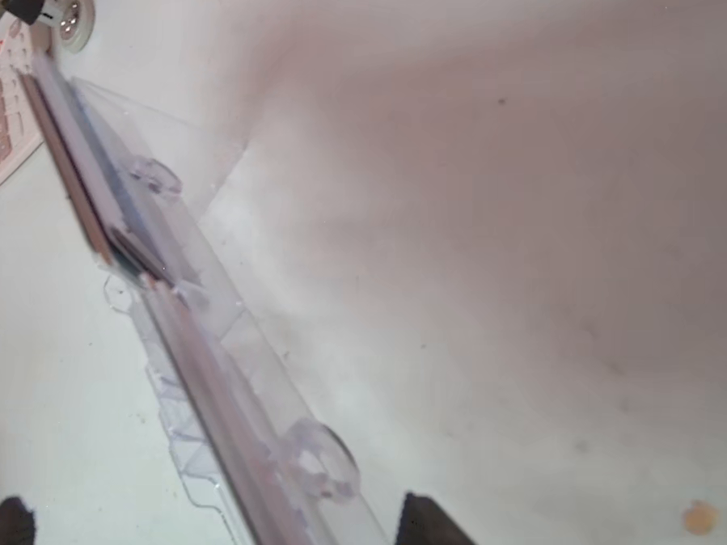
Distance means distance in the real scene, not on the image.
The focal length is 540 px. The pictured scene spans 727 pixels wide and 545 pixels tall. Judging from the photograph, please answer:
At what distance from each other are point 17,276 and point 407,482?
32.8 cm

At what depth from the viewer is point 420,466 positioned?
8.03 inches

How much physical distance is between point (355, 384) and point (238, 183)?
4.17 inches

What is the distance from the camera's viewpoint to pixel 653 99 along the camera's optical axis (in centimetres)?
18.1

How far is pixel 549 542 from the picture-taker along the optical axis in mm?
184

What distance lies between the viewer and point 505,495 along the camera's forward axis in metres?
0.191

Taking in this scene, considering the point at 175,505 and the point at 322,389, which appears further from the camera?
the point at 175,505

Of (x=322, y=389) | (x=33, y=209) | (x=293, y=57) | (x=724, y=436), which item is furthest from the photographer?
(x=33, y=209)

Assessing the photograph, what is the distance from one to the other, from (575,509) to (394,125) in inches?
5.11

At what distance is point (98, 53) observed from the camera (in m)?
0.345

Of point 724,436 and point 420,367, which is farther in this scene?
point 420,367

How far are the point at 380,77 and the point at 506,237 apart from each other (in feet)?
0.260

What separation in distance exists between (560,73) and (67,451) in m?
0.316

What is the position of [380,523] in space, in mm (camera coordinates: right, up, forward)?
(3, -82, 209)

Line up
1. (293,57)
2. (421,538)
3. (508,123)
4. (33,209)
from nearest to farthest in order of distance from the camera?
(421,538) → (508,123) → (293,57) → (33,209)

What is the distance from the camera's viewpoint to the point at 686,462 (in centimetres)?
17.2

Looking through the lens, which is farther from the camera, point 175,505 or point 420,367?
point 175,505

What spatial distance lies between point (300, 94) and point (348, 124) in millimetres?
32

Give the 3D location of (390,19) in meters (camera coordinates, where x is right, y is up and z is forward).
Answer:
(0.010, 0.097, 0.226)

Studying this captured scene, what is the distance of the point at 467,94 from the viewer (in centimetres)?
20.8

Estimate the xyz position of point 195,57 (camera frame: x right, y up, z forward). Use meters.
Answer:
(-0.094, 0.115, 0.288)

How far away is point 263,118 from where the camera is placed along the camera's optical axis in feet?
0.840

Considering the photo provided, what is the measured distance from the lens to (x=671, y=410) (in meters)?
0.174
